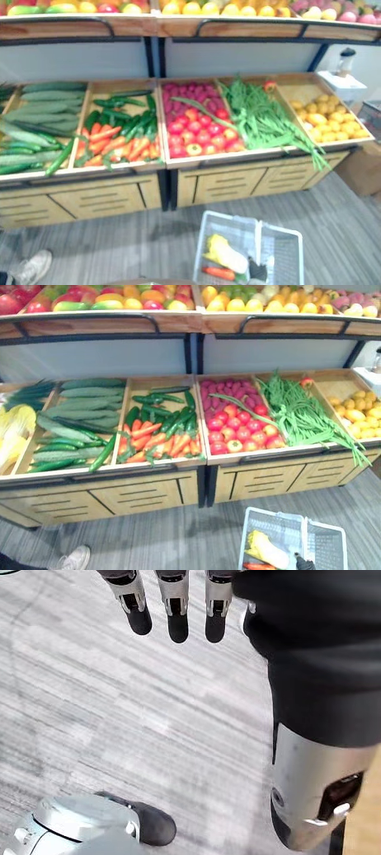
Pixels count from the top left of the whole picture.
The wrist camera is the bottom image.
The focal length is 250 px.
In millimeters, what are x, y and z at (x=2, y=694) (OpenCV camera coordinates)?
(-422, -41, 580)

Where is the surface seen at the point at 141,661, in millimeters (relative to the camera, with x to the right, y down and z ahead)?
(-135, -142, 687)

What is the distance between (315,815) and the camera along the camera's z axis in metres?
0.101

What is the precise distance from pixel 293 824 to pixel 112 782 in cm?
51.8

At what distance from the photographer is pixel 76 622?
2.232 feet

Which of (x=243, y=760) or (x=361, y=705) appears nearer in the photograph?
(x=361, y=705)

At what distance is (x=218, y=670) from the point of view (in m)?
0.737

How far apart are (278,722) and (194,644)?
69.7 centimetres

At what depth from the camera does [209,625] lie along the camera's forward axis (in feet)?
0.561

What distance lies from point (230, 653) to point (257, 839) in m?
0.520

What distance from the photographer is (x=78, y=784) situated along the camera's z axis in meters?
0.553

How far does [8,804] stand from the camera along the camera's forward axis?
0.516 metres

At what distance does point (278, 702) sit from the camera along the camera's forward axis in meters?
0.078

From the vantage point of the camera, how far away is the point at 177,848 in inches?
22.01

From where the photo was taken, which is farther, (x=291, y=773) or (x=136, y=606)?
(x=136, y=606)

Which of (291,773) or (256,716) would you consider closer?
(291,773)

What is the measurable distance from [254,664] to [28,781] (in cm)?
65.8

